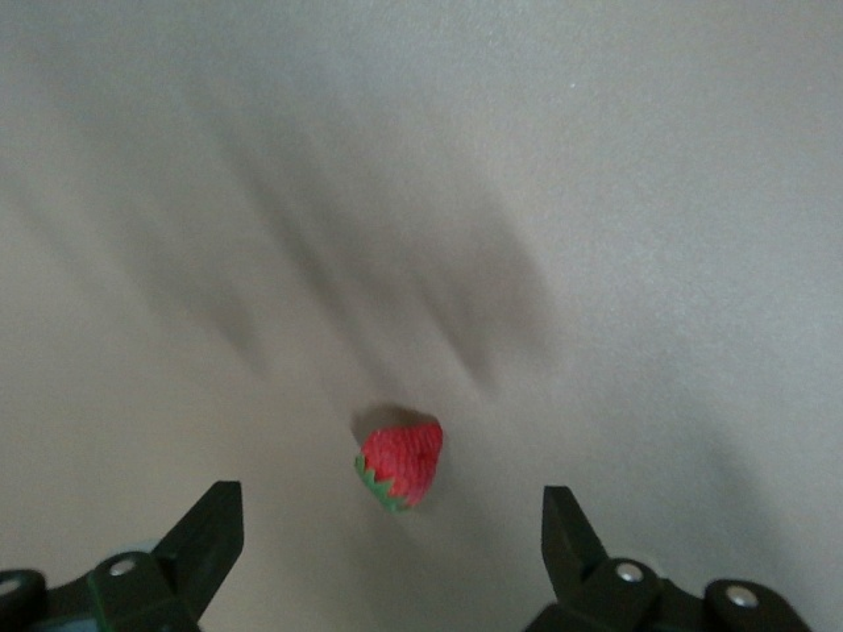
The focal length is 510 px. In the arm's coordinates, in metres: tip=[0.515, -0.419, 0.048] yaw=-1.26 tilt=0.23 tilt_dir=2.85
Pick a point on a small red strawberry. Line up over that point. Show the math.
Small red strawberry: at (399, 454)
Where the gripper would land: (408, 465)
Gap right in the picture ≈ -0.004 m
Gap up in the picture ≈ 0.003 m
Picture right, in the arm's axes = (cos(yaw), sin(yaw)) = (cos(-1.26), sin(-1.26)) = (0.306, -0.952)
Picture up, in the arm's axes = (-sin(yaw), cos(yaw)) = (0.952, 0.306)
Move = gap right · picture right + gap up · picture up = -0.004 · (0.306, -0.952) + 0.003 · (0.952, 0.306) = (0.002, 0.005) m
Goal = tip + move = (0.515, -0.419) + (0.002, 0.005) = (0.517, -0.414) m
Length of the move = √(0.002² + 0.005²) = 0.005 m
Already lined up (within 0.02 m)? 0.005 < 0.02, so yes
